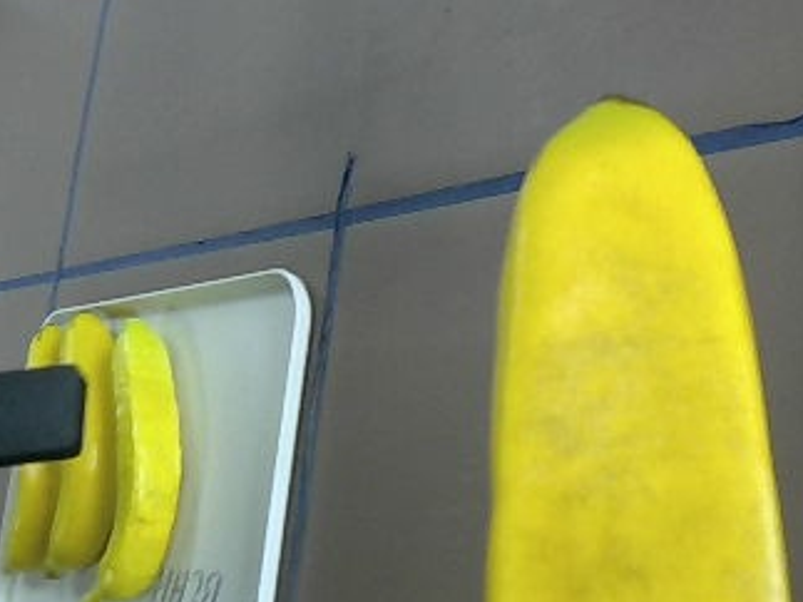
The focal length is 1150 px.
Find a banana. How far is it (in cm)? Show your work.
Position in the image: (142, 369)
Edges: (126, 601), (156, 334)
Size in the image = √((156 - 126)² + (601 - 334)²) = 269 px
Real size ≈ 17.6 cm
Depth = focal length · real size / size in the image = 1150 · 17.6 / 269 = 75.2 cm
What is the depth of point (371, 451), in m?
0.610
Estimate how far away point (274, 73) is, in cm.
76.5
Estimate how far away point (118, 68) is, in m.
0.956
